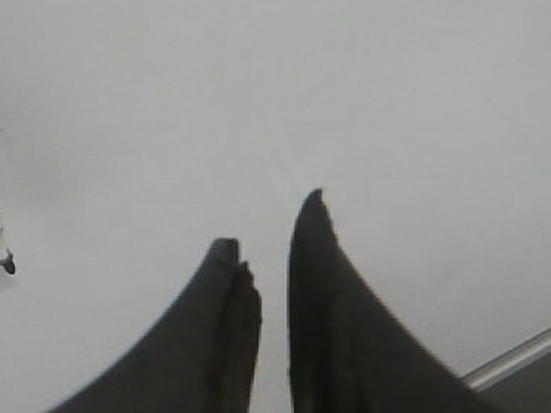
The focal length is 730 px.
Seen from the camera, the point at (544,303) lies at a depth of 0.475m.
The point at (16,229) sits 0.350m from the camera.
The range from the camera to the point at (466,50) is 0.404m.
